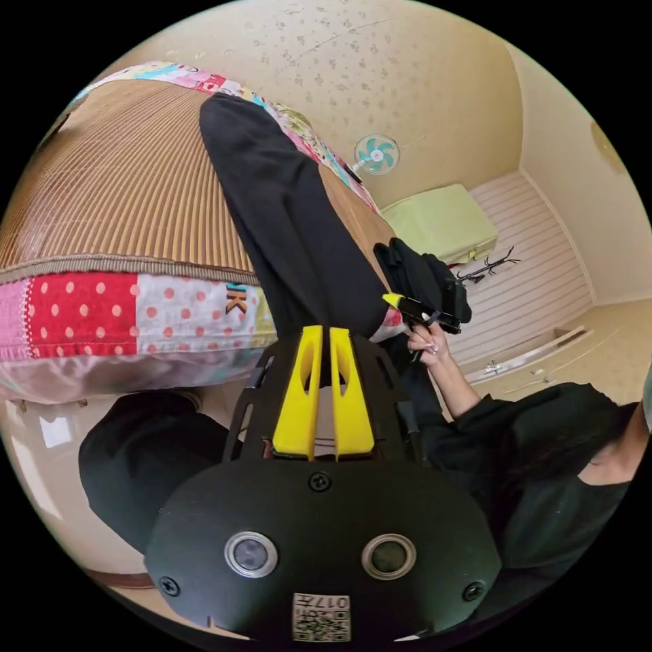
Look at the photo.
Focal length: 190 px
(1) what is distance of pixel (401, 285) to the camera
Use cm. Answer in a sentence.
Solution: Relative to the camera, pixel (401, 285) sits at a depth of 68.5 cm.
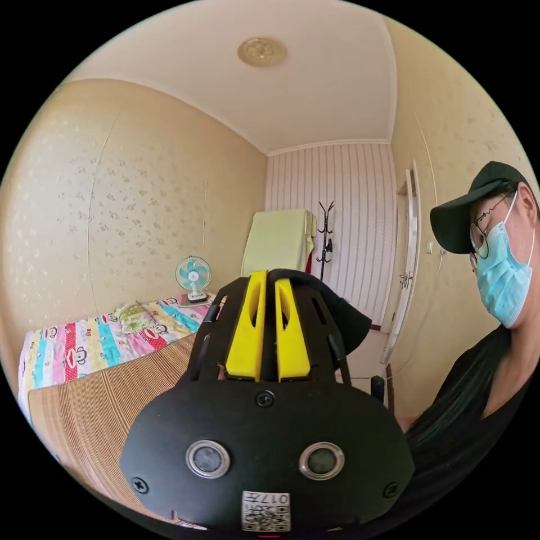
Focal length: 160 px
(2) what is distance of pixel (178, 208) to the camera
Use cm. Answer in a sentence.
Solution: Relative to the camera, pixel (178, 208) sits at a depth of 152.6 cm.
